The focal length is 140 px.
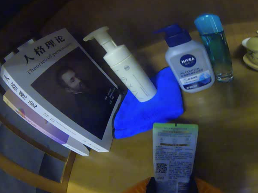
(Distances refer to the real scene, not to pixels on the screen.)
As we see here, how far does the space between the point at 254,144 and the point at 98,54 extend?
35.3 centimetres

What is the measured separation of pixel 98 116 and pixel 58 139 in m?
0.10

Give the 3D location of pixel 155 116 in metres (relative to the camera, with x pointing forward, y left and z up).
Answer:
(0.209, -0.039, -0.035)

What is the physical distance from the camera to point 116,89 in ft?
1.07

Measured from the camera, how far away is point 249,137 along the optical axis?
10.9 centimetres

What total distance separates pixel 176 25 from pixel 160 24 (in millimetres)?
100

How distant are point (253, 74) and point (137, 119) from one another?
0.722 feet

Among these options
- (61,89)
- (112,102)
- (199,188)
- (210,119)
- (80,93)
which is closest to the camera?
(199,188)

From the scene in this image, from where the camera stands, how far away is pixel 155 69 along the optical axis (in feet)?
1.05

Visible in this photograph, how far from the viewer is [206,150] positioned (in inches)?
5.28

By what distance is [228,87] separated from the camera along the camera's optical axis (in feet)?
0.60

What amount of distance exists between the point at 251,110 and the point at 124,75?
0.20 metres

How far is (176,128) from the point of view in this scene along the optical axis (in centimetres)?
11.1

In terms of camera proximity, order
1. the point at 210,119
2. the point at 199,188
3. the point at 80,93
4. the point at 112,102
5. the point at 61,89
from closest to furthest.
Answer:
the point at 199,188, the point at 210,119, the point at 61,89, the point at 80,93, the point at 112,102

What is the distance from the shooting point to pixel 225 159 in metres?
0.11

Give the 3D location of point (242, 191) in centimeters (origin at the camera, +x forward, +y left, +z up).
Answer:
(7.0, -10.2, -10.3)

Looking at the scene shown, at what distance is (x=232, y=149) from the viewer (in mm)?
113

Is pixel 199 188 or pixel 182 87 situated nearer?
pixel 199 188

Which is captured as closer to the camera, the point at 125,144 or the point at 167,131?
the point at 167,131

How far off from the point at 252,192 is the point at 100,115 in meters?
0.27

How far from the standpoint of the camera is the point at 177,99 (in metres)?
0.20

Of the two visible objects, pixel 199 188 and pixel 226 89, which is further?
pixel 226 89

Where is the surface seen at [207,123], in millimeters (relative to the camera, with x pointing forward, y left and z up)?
(162, -102, -39)
